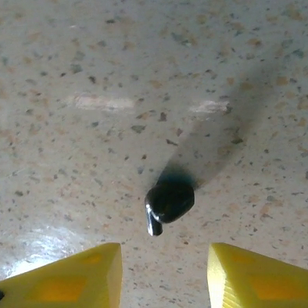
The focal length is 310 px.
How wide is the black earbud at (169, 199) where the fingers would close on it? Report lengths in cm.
1.4

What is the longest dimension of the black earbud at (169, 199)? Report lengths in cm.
2.2

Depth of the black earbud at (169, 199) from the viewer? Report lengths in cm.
10.7

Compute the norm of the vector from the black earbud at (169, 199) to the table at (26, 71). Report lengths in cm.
6.3

